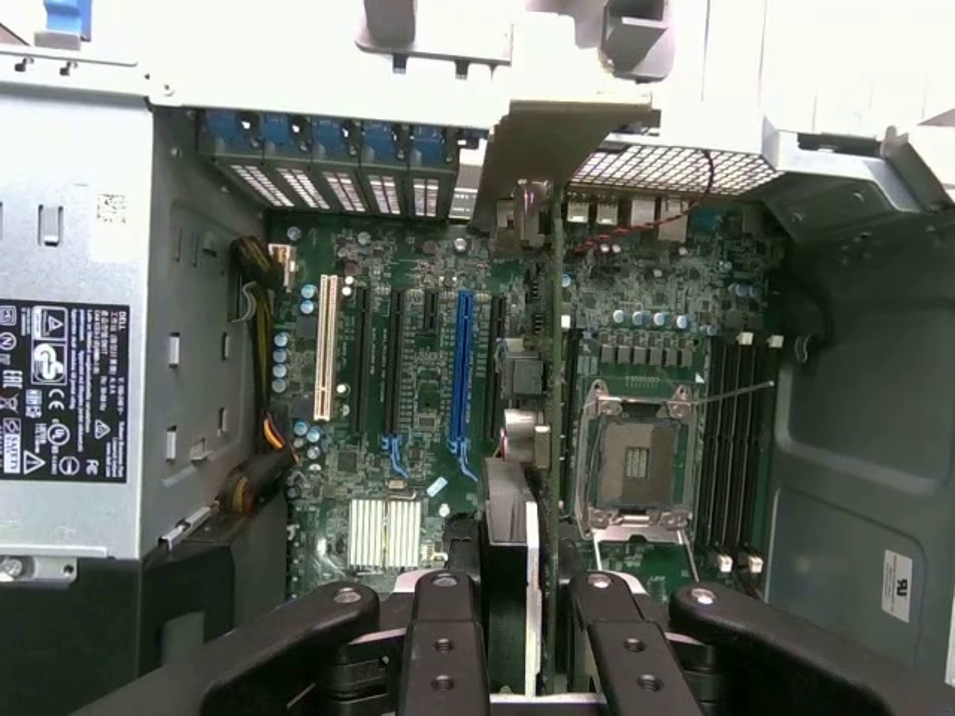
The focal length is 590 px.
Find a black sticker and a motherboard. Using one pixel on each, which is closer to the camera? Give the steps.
Black sticker: pixel (64, 351), depth ≈ 20.6 cm
Motherboard: pixel (415, 376), depth ≈ 36.1 cm
Comparison: 20.6 < 36.1
Answer: black sticker
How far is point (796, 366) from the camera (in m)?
0.37
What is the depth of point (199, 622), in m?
0.24
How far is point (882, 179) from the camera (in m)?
0.24
